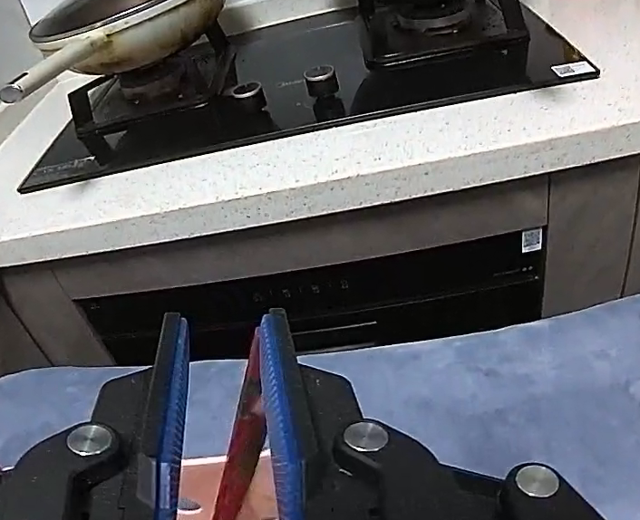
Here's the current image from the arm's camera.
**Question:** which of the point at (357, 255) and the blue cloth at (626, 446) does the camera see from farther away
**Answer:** The point at (357, 255).

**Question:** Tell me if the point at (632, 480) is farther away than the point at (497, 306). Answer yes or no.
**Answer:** No.

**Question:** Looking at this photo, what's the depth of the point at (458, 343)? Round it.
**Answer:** Approximately 43 cm.

